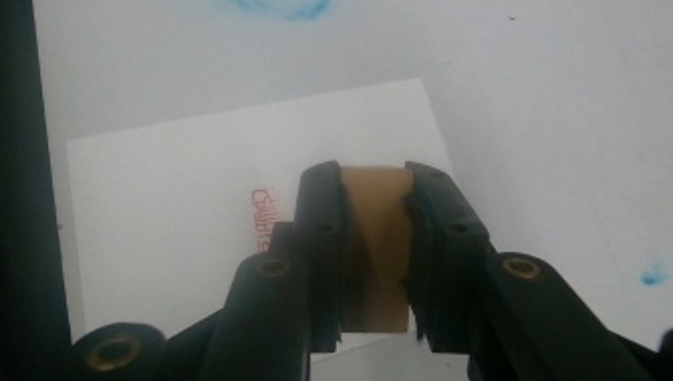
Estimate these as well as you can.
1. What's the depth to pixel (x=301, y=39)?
About 194 mm from the camera.
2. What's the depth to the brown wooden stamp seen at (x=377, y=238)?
About 101 mm from the camera.
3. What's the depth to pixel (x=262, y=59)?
About 189 mm from the camera.
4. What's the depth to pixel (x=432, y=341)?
About 83 mm from the camera.
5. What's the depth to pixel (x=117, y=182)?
About 168 mm from the camera.
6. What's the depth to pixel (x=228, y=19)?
About 192 mm from the camera.
